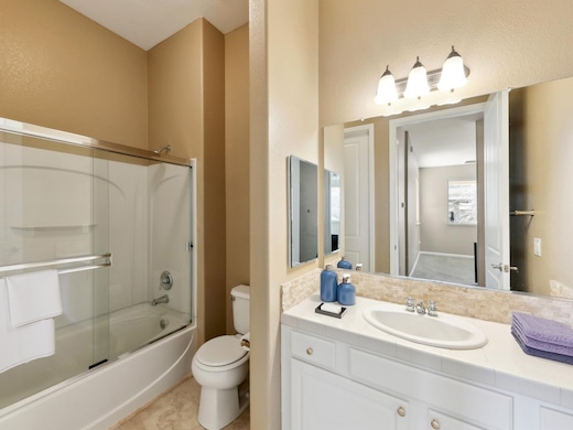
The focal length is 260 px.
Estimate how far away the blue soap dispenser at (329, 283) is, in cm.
151.1
